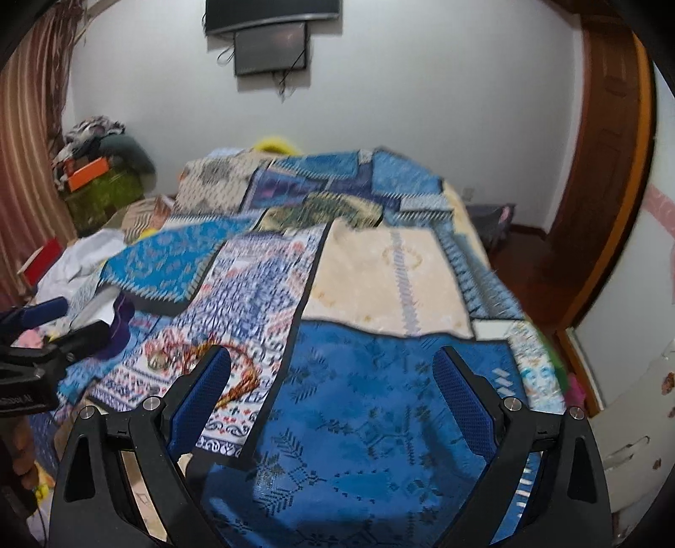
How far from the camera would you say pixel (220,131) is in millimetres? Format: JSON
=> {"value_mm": 1286}
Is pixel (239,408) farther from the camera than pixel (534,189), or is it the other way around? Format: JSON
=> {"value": "pixel (534,189)"}
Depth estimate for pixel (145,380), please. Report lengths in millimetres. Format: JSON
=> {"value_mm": 164}
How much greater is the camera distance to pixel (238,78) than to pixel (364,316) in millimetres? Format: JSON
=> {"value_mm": 839}
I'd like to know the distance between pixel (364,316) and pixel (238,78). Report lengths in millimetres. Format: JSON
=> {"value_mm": 1530}
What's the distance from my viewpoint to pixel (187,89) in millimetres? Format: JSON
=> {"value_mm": 1077}
